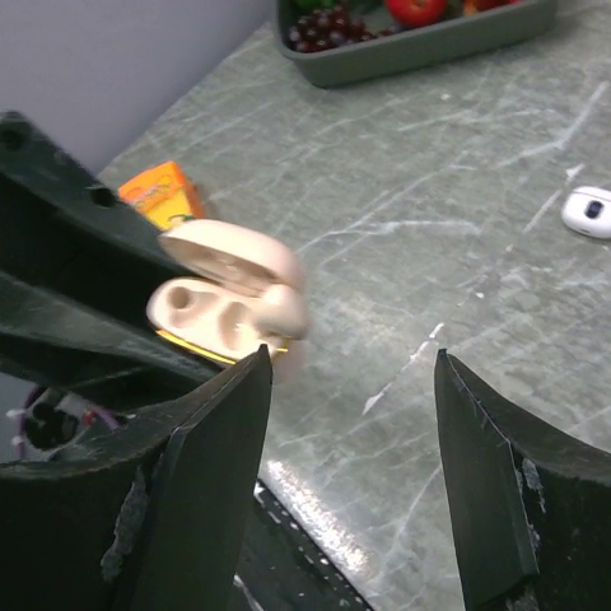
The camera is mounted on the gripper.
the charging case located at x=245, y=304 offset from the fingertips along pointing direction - 0.02m.
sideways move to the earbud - 0.02m to the left.
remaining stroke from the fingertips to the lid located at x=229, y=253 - 0.03m.
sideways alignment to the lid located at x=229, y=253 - 0.04m to the left.
